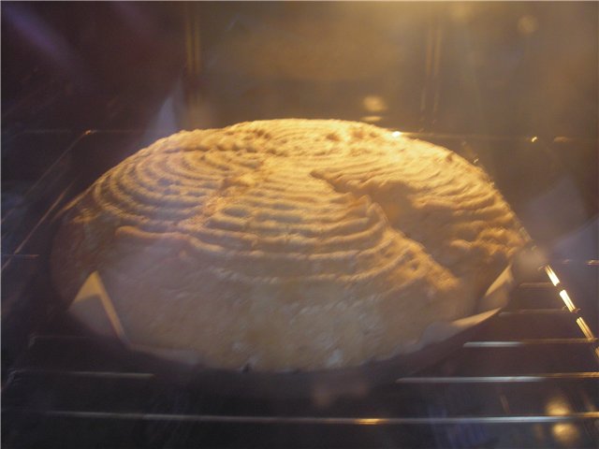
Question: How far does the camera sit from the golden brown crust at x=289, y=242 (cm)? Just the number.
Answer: 57.9

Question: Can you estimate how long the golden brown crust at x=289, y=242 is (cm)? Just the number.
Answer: 27.5

